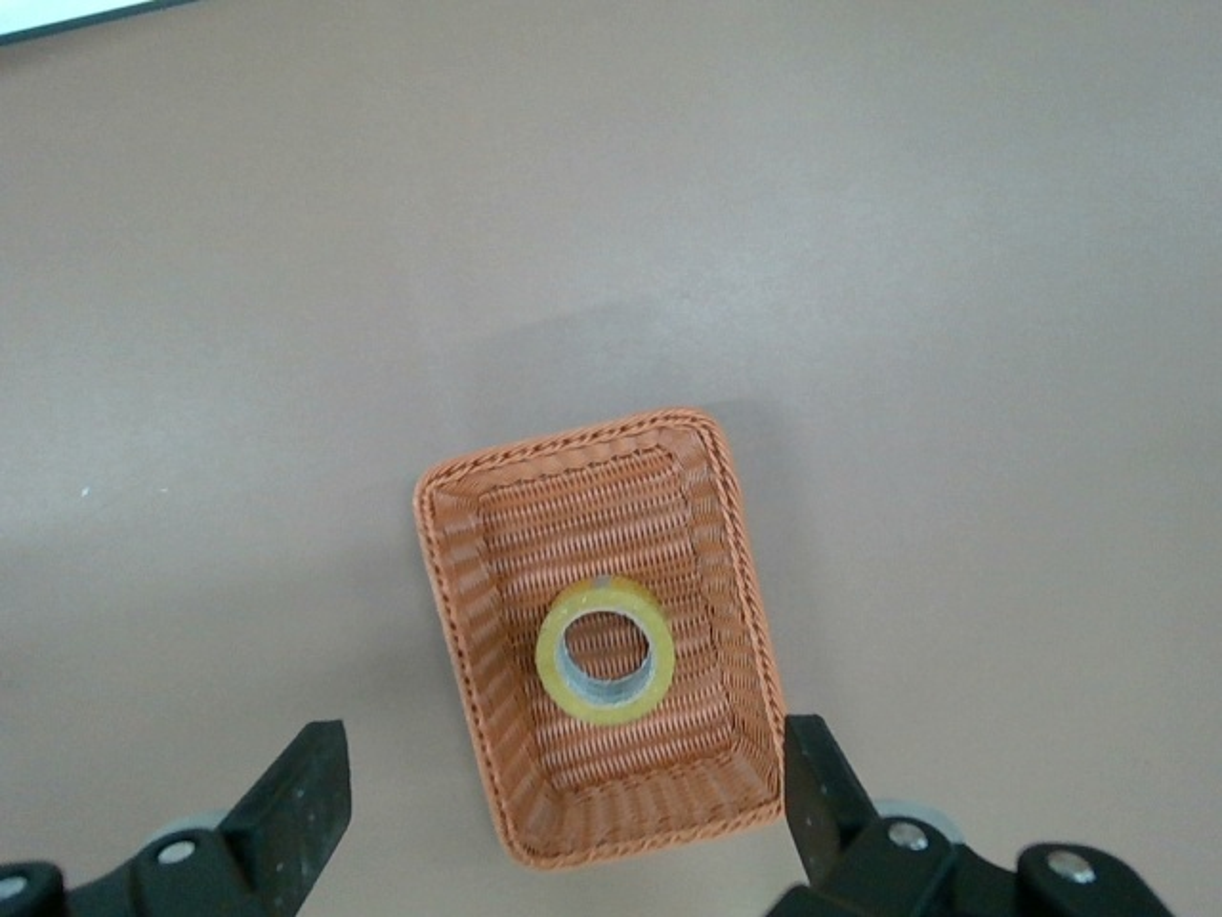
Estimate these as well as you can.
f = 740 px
[request] Roughly where is the tape relative to the camera, in centimeters? Use x right, y down, z forward for the axes and give x, y, z.
[reply] -0.9, 19.6, 60.1
